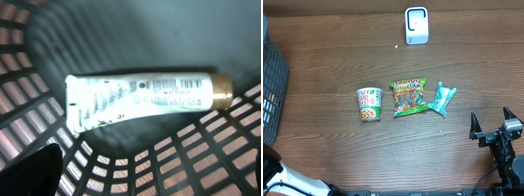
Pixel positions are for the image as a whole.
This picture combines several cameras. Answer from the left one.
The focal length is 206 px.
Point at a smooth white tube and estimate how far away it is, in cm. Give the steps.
Position in the image: (143, 97)
Endpoints: (67, 105), (232, 87)
Size in pixels = √((232 - 67)² + (105 - 87)²) = 166 px
Actual size ≈ 21.3 cm
Distance from the camera = focal length · actual size / size in pixels = 206 · 21.3 / 166 = 26.4 cm
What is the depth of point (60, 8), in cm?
25.9
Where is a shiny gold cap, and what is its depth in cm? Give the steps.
Position in the image: (221, 90)
Endpoints: (221, 73), (222, 109)
Size in pixels = √((222 - 221)² + (109 - 73)²) = 36 px
Actual size ≈ 4.7 cm
Distance from the camera = focal length · actual size / size in pixels = 206 · 4.7 / 36 = 26.9 cm
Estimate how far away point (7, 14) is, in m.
0.217
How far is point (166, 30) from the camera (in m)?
0.280
